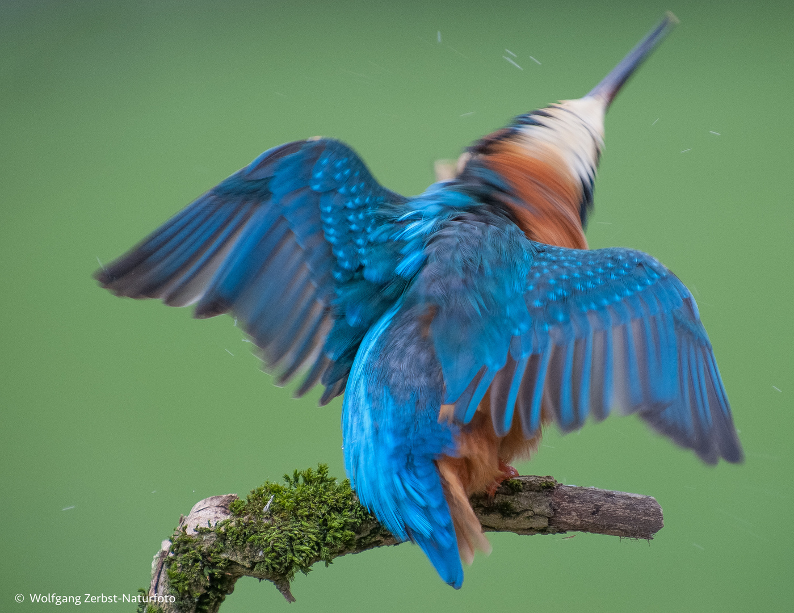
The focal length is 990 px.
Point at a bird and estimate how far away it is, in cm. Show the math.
Location: (447, 307)
Edge pixels: (123, 255), (714, 364)
Span in pixels = sqrt((714 - 123)^2 + (364 - 255)^2) = 601 px
Actual span ≈ 15.5 cm
Depth = focal length * actual span / span in pixels = 990 * 15.5 / 601 = 25.5 cm
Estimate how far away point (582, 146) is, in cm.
30.7
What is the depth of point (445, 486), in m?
0.244
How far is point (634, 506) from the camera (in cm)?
26.2
